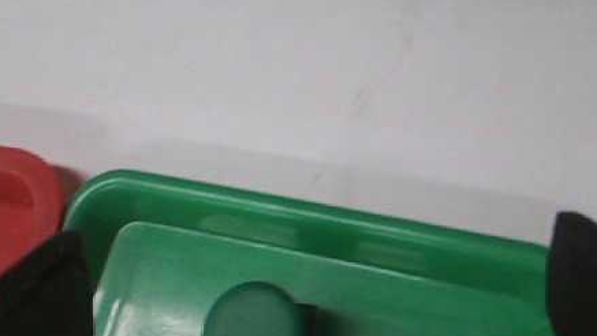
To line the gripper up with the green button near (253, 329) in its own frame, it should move 0.025 m left and 0.097 m down.
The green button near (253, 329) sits 0.142 m from the gripper's fingertips.
